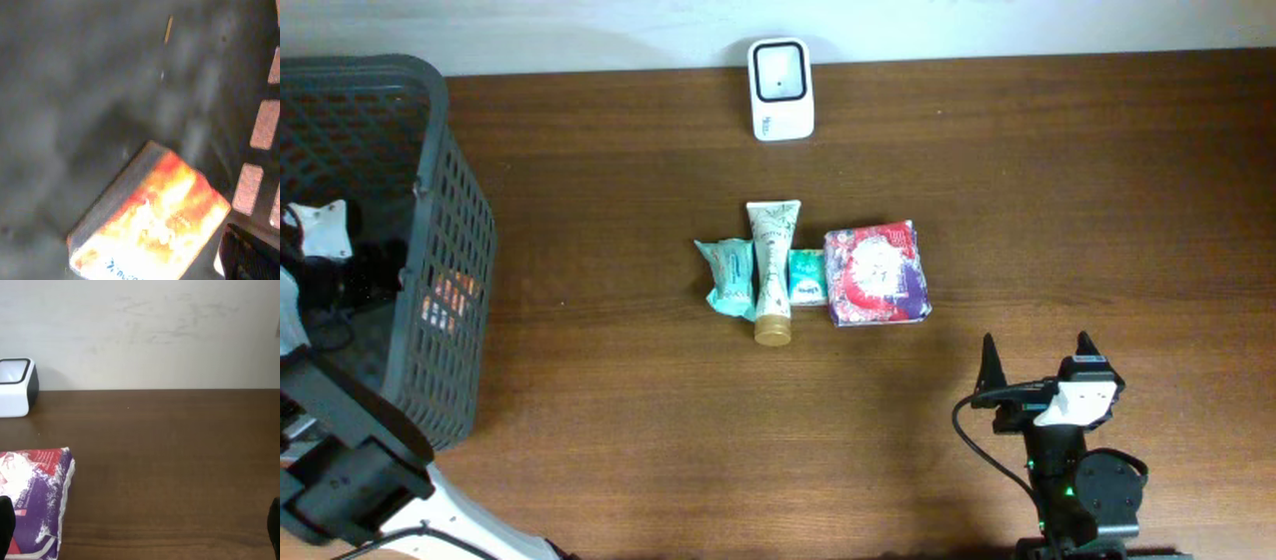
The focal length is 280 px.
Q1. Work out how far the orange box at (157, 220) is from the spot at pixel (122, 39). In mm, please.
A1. 93

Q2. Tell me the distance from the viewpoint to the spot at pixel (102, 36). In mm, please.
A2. 142

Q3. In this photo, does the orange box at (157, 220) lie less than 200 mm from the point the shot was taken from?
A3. yes

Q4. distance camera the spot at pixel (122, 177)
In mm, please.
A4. 152

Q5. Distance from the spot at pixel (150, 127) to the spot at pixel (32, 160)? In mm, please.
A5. 66

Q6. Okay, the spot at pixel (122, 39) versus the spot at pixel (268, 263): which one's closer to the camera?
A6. spot at pixel (268, 263)

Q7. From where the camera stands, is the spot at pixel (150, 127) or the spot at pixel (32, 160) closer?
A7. spot at pixel (32, 160)

